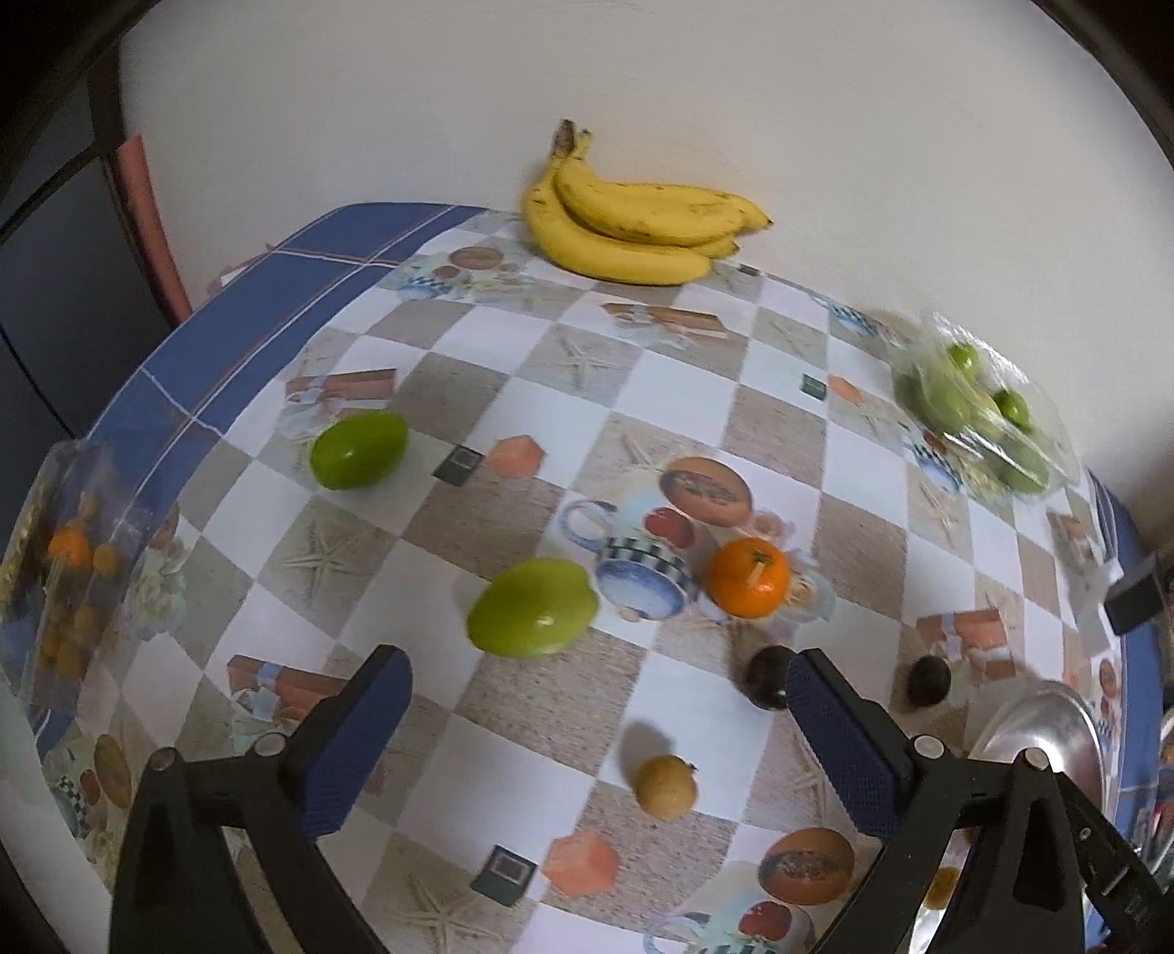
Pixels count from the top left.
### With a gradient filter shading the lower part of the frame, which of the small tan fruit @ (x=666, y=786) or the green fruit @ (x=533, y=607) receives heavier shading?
the small tan fruit

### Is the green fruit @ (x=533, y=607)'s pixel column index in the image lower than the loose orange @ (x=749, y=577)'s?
yes

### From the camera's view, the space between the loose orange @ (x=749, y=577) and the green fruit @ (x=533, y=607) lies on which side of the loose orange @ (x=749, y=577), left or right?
left

